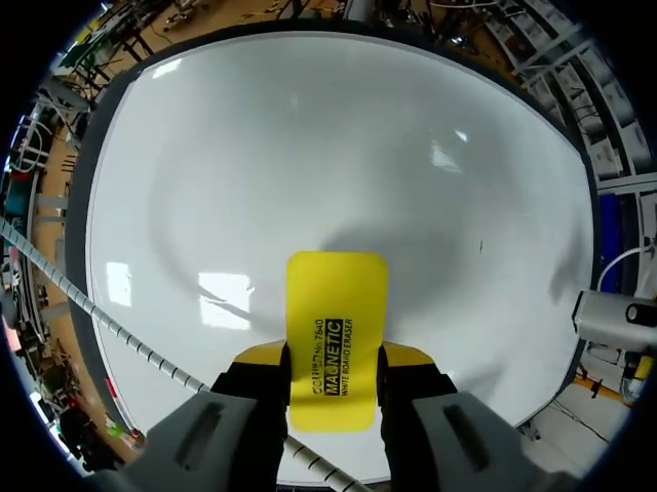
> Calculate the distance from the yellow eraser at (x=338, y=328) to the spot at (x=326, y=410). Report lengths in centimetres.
Straight line: 4.7 cm.
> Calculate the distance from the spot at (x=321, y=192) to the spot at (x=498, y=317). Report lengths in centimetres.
Straight line: 21.7 cm.
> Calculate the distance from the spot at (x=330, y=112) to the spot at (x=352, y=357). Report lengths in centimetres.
Straight line: 17.8 cm.
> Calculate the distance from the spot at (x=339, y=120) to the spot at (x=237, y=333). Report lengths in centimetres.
Straight line: 19.3 cm.
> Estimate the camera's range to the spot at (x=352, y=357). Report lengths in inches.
About 3.6 in from the camera.
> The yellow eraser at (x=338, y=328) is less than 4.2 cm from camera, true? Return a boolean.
False
